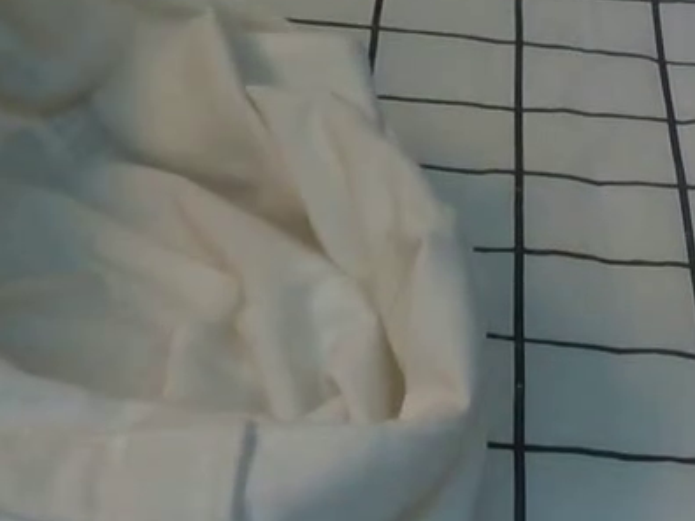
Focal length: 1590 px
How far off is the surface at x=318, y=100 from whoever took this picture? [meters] 0.379 m
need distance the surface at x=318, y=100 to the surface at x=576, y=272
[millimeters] 96 mm
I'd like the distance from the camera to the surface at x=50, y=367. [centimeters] 37.4 cm
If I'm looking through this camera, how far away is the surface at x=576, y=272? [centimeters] 43.2 cm
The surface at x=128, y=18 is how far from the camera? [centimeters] 40.2 cm
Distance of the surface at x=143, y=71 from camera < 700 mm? yes
